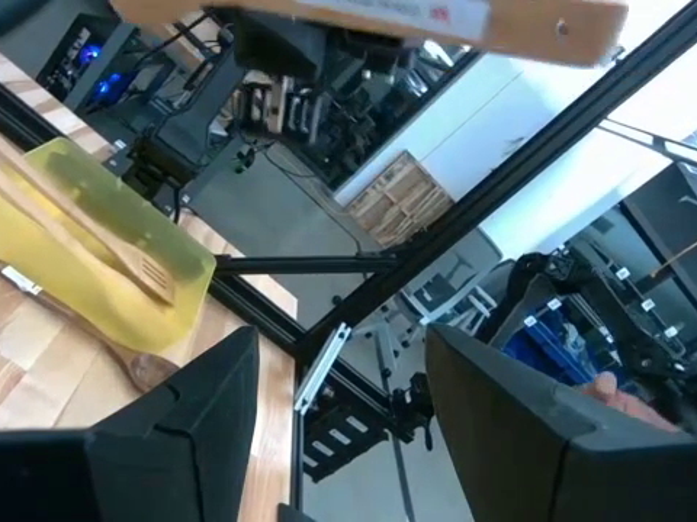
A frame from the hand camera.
d(the spot at pixel (661, 89), the spot at pixel (625, 242)) (m) = 1.31
closer to camera (the spot at pixel (658, 89) vs the spot at pixel (430, 94)) = spot at pixel (658, 89)
viewer distance to the spot at pixel (657, 225) (m) = 4.32
closer: the spot at pixel (661, 89) or the spot at pixel (68, 83) = spot at pixel (68, 83)
camera-nearest of the spot at pixel (625, 242) and the spot at pixel (161, 427) = spot at pixel (161, 427)
